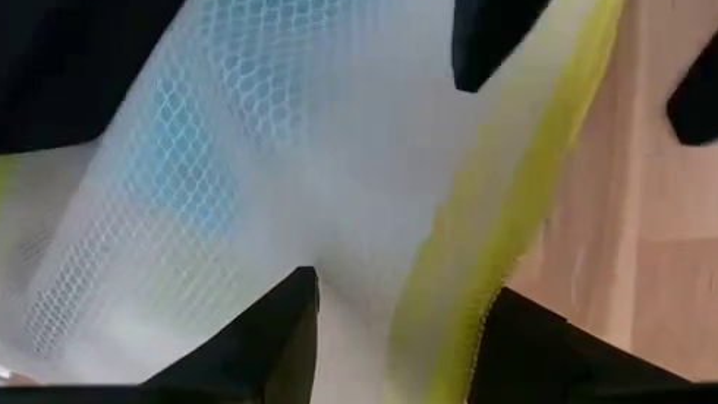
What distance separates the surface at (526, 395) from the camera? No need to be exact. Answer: about 7 centimeters
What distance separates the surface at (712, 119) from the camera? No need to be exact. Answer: about 9 centimeters
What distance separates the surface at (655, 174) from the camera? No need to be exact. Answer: about 22 centimeters
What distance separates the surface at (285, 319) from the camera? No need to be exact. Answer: about 8 centimeters
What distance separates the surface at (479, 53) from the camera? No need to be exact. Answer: about 7 centimeters
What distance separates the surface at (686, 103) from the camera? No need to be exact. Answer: about 9 centimeters
